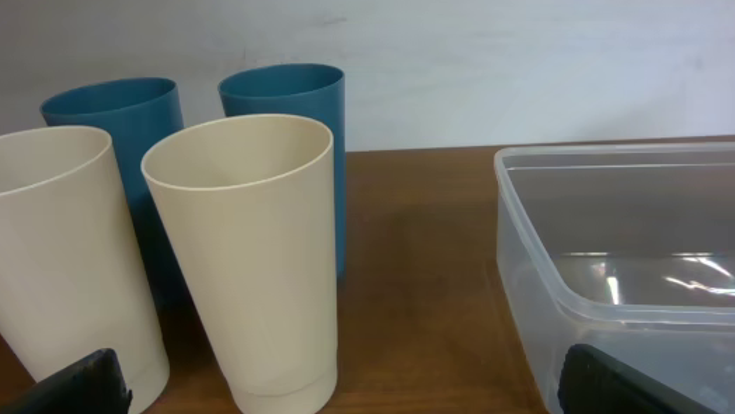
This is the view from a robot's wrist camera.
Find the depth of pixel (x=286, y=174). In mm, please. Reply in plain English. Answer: About 183 millimeters from the camera.
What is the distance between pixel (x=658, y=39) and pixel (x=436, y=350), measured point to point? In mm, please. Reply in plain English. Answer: About 500 millimeters apart.
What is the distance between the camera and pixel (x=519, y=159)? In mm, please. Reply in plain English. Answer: Its depth is about 355 millimeters.
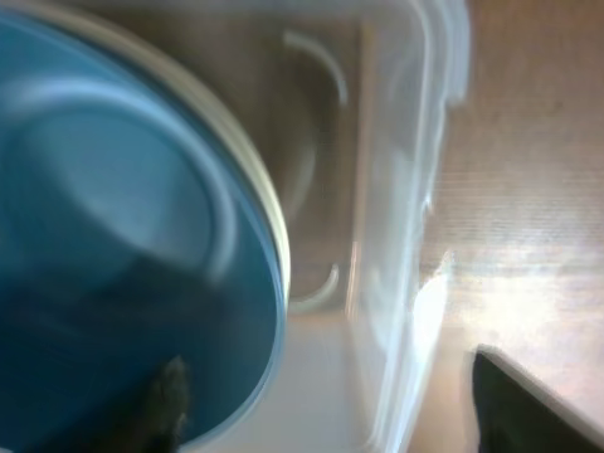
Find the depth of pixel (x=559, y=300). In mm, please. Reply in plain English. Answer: About 232 millimeters from the camera.
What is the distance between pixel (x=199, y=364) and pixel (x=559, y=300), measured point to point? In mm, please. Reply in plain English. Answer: About 203 millimeters apart.
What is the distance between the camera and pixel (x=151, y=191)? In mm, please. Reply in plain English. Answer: Its depth is about 182 millimeters.
